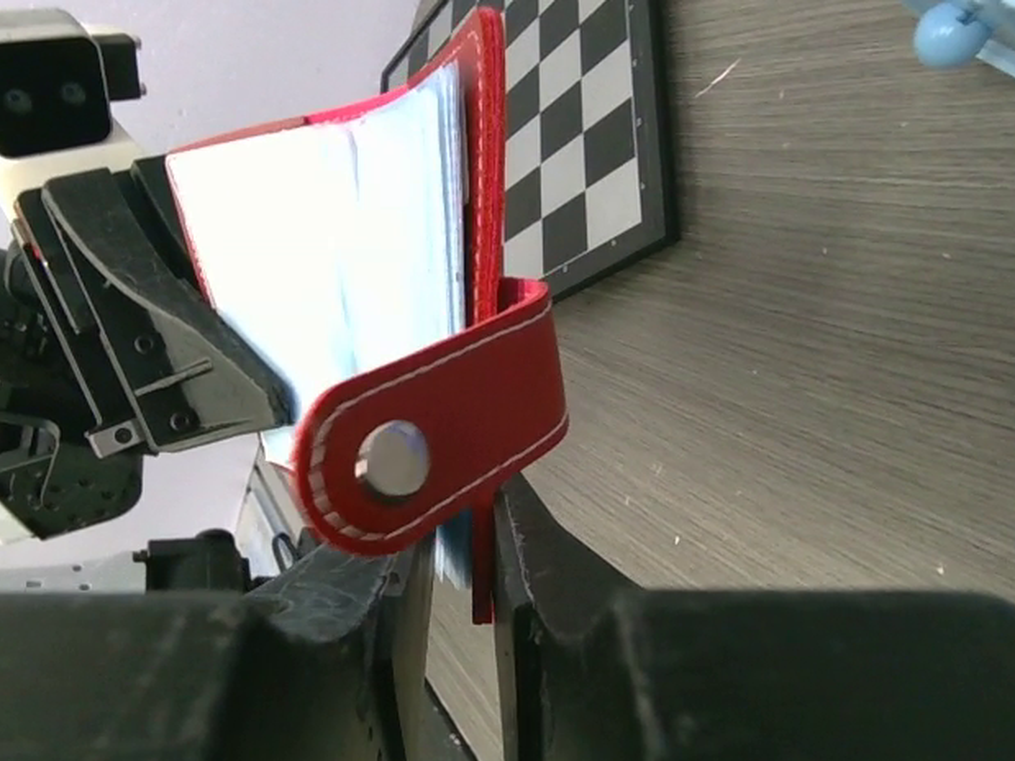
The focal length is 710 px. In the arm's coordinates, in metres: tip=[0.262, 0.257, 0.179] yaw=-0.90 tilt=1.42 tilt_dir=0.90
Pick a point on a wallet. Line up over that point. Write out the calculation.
Wallet: at (474, 389)
Spot straight below the gripper: (879, 558)
Offset right in the picture ≈ 0.047 m, after correcting for the viewing angle (in raw pixels, the point is left of the landing spot)
Offset up in the picture ≈ -0.004 m
Picture right, in the arm's axes = (cos(yaw), sin(yaw)) = (cos(-0.90), sin(-0.90)) = (0.622, -0.783)
Picture up, in the arm's axes = (-sin(yaw), cos(yaw)) = (0.783, 0.622)
Move = offset right × picture right + offset up × picture up = 0.047 × (0.622, -0.783) + (-0.004) × (0.783, 0.622) = (0.026, -0.039) m
Goal = tip + move = (0.262, 0.257) + (0.026, -0.039) = (0.288, 0.218) m
Distance to move = √(0.026² + (-0.039)²) = 0.047 m
Lined up already (within 0.02 m)? 0.047 ≥ 0.02, so no
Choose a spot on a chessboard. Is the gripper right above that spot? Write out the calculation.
Chessboard: at (591, 184)
Spot straight below the gripper: (879, 558)
Offset right in the picture ≈ -0.089 m
Offset up in the picture ≈ 0.202 m
Picture right, in the arm's axes = (cos(yaw), sin(yaw)) = (cos(-0.90), sin(-0.90)) = (0.622, -0.783)
Picture up, in the arm's axes = (-sin(yaw), cos(yaw)) = (0.783, 0.622)
Move = offset right × picture right + offset up × picture up = -0.089 × (0.622, -0.783) + 0.202 × (0.783, 0.622) = (0.103, 0.195) m
Goal = tip + move = (0.262, 0.257) + (0.103, 0.195) = (0.365, 0.452) m
Distance to move = √(0.103² + 0.195²) = 0.221 m
Lined up (within 0.02 m)? 0.221 ≥ 0.02, so no
